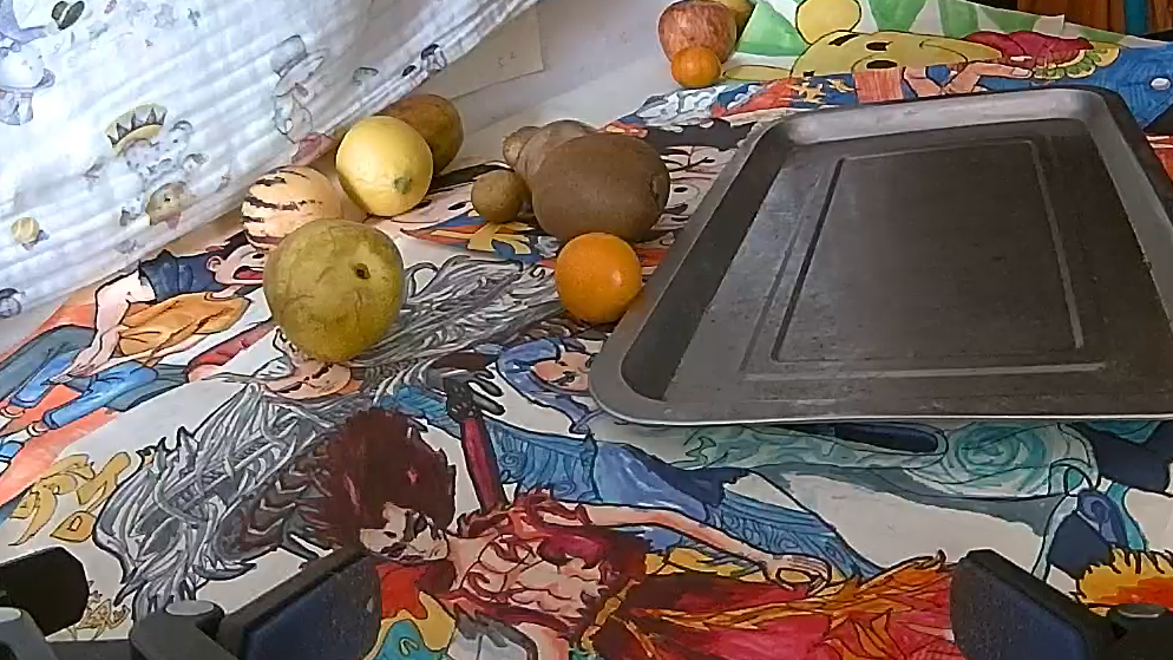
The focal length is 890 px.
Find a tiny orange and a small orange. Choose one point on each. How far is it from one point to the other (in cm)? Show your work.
Tiny orange: at (693, 66), depth ~ 63.4 cm
Small orange: at (597, 274), depth ~ 32.2 cm
Gap across the image ~ 18.6 cm
Depth gap = 63.4 - 32.2 = 31.2 cm
Total distance = sqrt(gap across the image**2 + depth gap**2) = sqrt(18.6**2 + 31.2**2) = 36.3 cm
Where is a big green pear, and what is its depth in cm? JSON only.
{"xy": [332, 287], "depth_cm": 30.5}
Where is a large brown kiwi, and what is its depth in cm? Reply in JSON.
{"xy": [597, 184], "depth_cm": 37.7}
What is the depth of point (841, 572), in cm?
20.3
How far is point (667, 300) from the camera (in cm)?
32.0
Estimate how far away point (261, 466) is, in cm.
26.5
